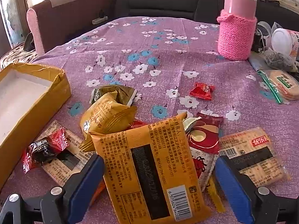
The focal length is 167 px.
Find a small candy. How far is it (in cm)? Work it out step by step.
Position in the image: (202, 90)
Edge pixels: (192, 88), (212, 93)
Size in pixels = sqrt((212 - 192)**2 + (93 - 88)**2) = 21 px
True size ~ 2.9 cm
Distance from the camera = focal length * true size / size in pixels = 167 * 2.9 / 21 = 23.1 cm
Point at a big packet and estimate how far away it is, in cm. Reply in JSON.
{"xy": [152, 175], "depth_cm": 11.5}
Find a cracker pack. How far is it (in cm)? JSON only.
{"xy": [253, 159], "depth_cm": 14.7}
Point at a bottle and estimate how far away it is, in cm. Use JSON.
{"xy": [237, 19], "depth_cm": 26.1}
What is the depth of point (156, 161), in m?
0.117
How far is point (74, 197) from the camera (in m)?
0.065
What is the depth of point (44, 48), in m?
1.038
